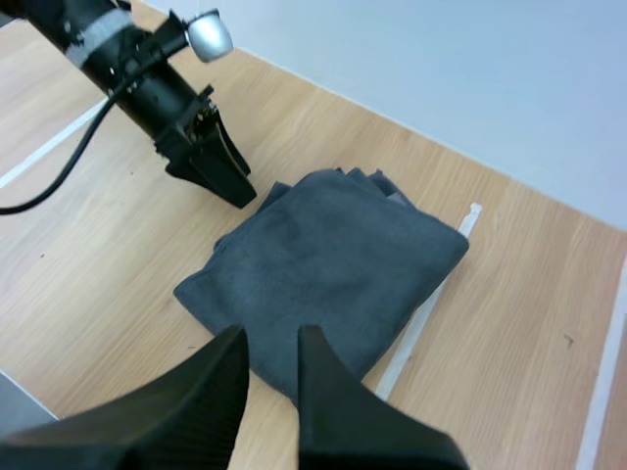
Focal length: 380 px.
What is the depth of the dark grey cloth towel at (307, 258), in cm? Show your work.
Physical size ~ 17.0 cm
Edge pixels: (256, 213), (395, 337)
Size in pixels = sqrt((395 - 256)**2 + (337 - 213)**2) = 186 px
Distance = focal length * physical size / size in pixels = 380 * 17.0 / 186 = 34.7 cm
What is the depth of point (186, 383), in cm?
7.7
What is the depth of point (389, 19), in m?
0.37
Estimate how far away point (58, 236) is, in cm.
37.6
